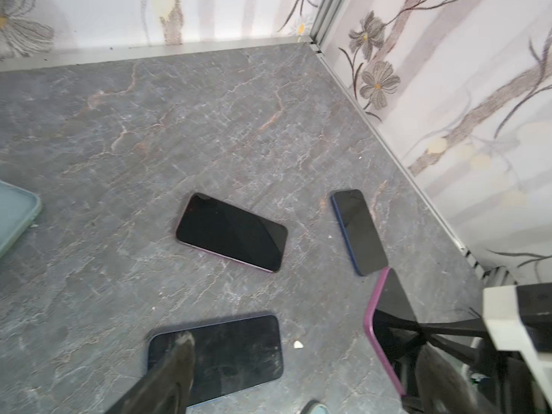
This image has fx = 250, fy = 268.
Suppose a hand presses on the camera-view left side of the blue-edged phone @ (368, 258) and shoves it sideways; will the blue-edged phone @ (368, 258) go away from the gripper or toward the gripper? away from the gripper
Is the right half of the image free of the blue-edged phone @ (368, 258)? no
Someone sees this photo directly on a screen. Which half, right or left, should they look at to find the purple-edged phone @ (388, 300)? right
